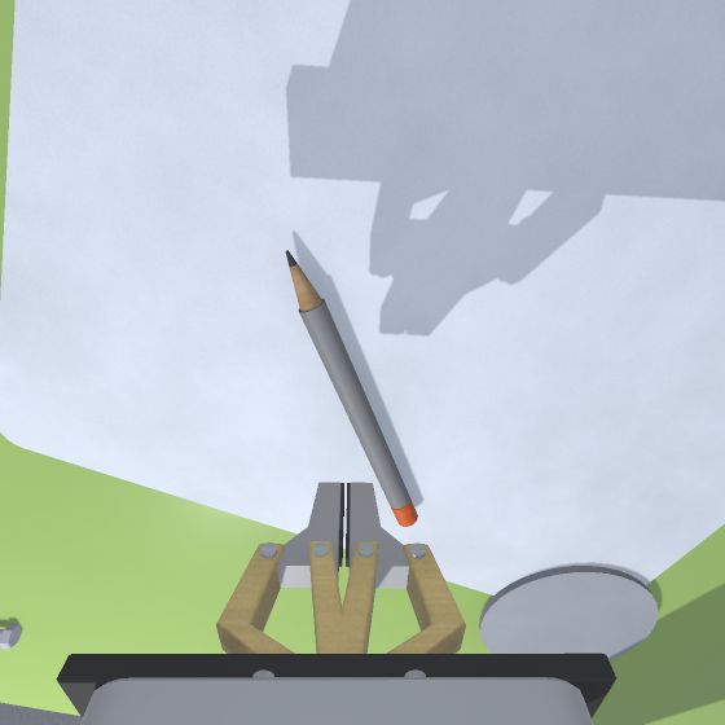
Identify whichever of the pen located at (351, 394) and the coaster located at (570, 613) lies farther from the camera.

The coaster is further away.

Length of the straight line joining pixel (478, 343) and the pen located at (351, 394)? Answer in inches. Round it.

They're about 2 inches apart.

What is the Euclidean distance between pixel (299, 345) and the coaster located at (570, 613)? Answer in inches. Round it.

Around 9 inches, point to point.

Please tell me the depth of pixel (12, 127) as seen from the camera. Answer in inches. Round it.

About 6 inches.

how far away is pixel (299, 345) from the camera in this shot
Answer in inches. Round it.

Estimated at 7 inches.

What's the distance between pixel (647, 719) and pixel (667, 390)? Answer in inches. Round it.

Best guess: 12 inches.

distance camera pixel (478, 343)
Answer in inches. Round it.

It's 7 inches away.

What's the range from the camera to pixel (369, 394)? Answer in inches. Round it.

Depth: 8 inches.

